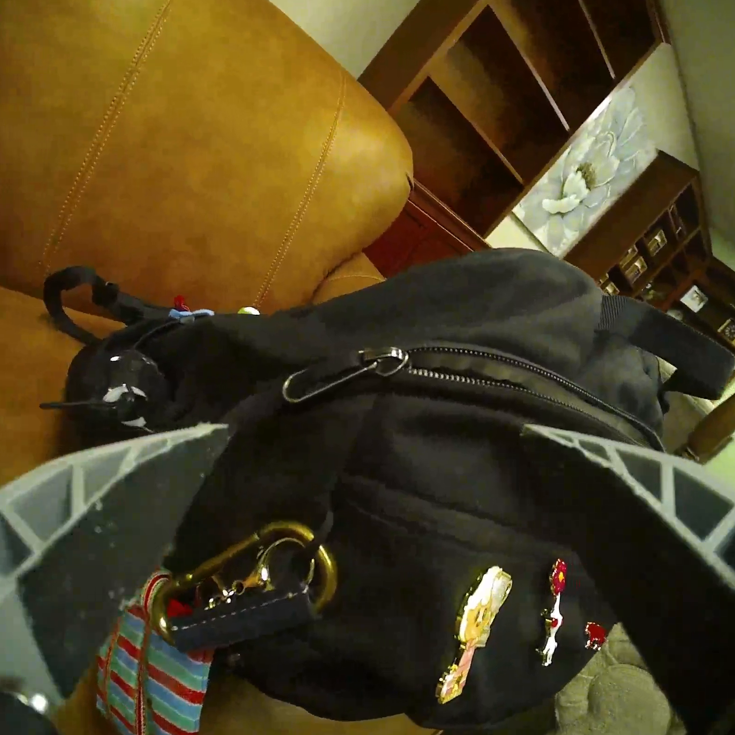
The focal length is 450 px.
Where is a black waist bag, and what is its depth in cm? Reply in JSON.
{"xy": [380, 406], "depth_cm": 15.1}
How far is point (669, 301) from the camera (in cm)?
394.9
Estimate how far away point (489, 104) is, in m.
2.05
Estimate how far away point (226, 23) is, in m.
0.55
